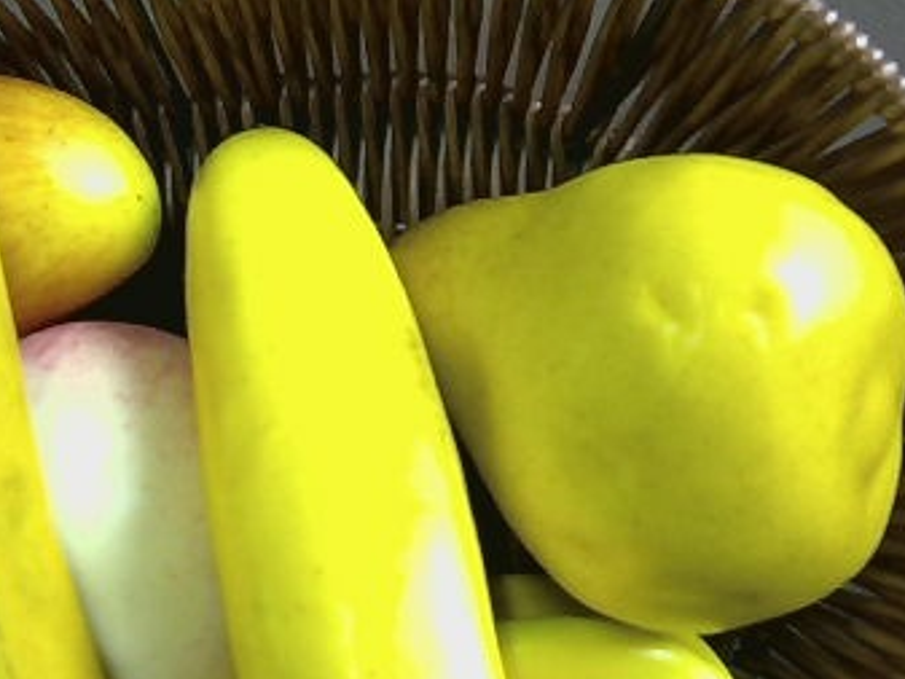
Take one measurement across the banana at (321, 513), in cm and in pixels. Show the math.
Actual size: about 3.7 cm
Edge pixels: (214, 532), (462, 489)
Size in the image = sqrt((462 - 214)^2 + (532 - 489)^2) = 252 px
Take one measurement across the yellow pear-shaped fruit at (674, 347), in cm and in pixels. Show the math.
Actual size: about 7.5 cm
Edge pixels: (613, 163), (765, 619)
Size in the image = sqrt((765 - 613)^2 + (619 - 163)^2) = 481 px
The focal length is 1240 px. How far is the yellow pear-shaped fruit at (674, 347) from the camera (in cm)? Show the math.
Depth = focal length * actual size / size in the image = 1240 * 7.5 / 481 = 19.3 cm
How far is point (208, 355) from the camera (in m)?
0.191
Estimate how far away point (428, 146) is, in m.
0.256
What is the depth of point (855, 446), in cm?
18.6
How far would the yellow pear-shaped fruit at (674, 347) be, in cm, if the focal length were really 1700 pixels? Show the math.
Depth = focal length * actual size / size in the image = 1700 * 7.5 / 481 = 26.5 cm
